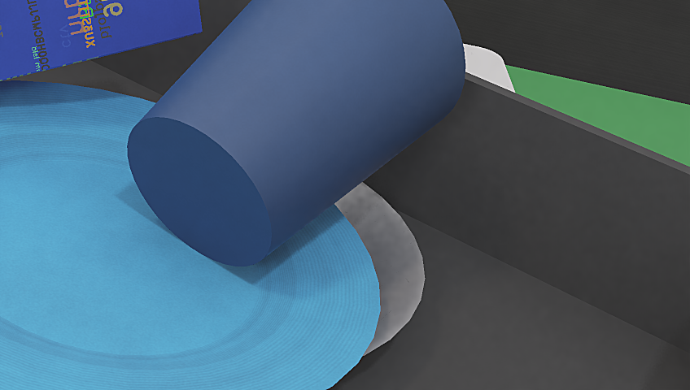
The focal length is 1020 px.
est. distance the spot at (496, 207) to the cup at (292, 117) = 14.4 cm
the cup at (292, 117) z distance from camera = 32.6 cm
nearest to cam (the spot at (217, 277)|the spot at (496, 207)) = the spot at (217, 277)
